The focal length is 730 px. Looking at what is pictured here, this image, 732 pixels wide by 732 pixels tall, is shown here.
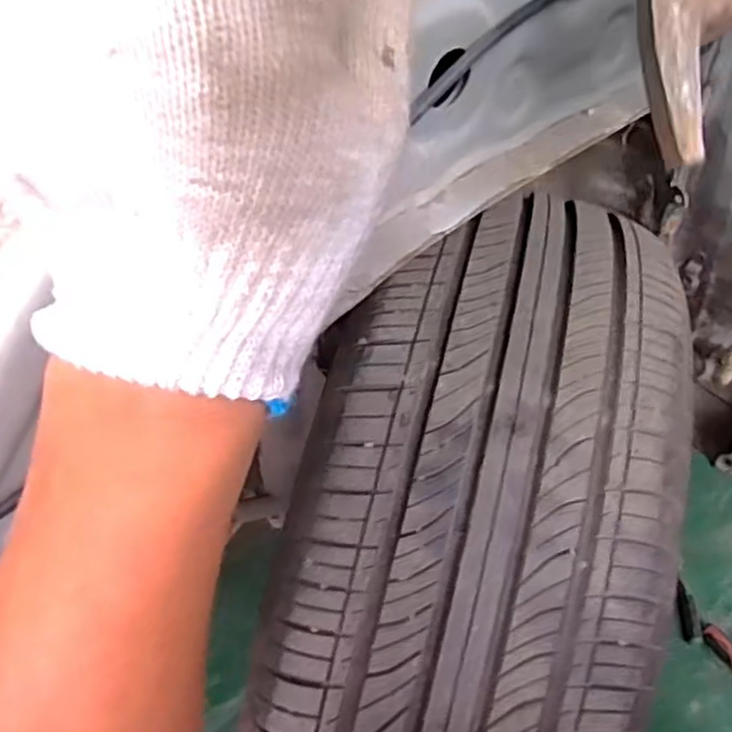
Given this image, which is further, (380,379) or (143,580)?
(380,379)

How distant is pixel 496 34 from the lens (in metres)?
0.258

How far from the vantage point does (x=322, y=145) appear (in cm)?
15.0

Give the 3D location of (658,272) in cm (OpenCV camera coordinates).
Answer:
(18.9, -5.8, 46.8)

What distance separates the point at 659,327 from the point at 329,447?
203mm

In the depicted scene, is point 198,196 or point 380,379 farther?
point 380,379

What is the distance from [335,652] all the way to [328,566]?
0.042 m

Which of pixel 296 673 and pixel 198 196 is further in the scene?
pixel 296 673

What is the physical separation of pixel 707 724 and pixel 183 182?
974 mm

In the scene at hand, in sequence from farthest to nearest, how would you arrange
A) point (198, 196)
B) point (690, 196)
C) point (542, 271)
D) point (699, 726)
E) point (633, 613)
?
point (699, 726), point (690, 196), point (542, 271), point (633, 613), point (198, 196)

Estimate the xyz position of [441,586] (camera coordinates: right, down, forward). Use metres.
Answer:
(0.038, 0.108, 0.347)

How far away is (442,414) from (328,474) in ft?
0.222

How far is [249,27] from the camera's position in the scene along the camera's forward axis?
0.434 feet

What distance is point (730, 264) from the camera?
2.283 ft

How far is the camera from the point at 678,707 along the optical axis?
0.871m

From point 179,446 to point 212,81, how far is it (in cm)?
7.8

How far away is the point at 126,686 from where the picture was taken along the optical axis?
175 mm

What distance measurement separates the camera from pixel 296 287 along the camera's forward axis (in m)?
0.168

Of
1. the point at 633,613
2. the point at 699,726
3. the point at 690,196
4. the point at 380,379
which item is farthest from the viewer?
the point at 699,726

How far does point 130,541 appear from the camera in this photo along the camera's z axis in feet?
0.566

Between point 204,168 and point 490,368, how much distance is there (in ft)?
0.887

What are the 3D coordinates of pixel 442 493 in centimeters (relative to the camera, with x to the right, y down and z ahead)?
(3.9, 6.5, 36.1)

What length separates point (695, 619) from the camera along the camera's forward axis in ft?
3.006
